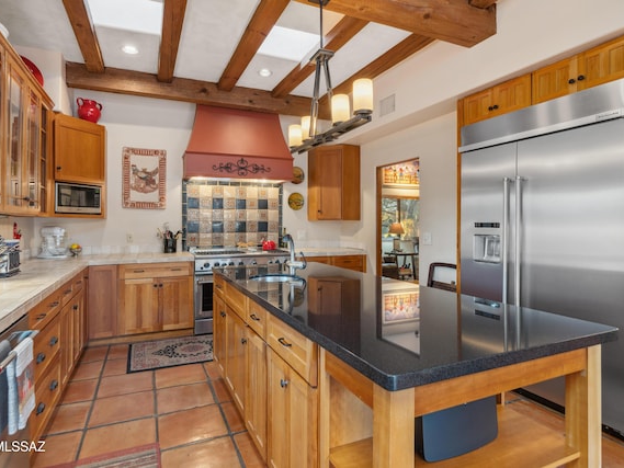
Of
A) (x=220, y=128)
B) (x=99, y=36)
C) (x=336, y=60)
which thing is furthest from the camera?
(x=220, y=128)

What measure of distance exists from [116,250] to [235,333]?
2.78m

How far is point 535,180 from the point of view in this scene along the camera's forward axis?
2.54 metres

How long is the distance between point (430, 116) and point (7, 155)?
144 inches

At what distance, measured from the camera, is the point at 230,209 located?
493 centimetres

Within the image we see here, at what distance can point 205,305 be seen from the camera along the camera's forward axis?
4.07 metres

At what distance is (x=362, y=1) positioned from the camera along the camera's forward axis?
235 cm

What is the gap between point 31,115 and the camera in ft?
8.93

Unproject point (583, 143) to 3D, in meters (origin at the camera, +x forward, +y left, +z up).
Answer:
(2.28, -1.68, 0.56)

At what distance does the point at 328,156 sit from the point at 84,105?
3.08 metres

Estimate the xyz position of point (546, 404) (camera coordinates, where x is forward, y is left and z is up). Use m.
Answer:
(2.56, -1.64, -1.20)

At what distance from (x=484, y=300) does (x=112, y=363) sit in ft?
10.6

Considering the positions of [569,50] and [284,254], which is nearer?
[569,50]

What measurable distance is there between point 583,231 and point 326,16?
253 centimetres

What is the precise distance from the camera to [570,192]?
2346mm

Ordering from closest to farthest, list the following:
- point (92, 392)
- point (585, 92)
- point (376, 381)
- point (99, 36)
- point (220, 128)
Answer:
1. point (376, 381)
2. point (585, 92)
3. point (92, 392)
4. point (99, 36)
5. point (220, 128)

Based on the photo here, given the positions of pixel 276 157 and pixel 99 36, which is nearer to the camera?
pixel 99 36

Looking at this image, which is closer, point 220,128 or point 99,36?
point 99,36

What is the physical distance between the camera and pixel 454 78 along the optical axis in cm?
319

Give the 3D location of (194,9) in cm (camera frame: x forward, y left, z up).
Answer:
(282, 94, 179)

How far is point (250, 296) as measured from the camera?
1.85 m

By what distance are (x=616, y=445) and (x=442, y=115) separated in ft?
9.87

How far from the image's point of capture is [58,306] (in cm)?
236
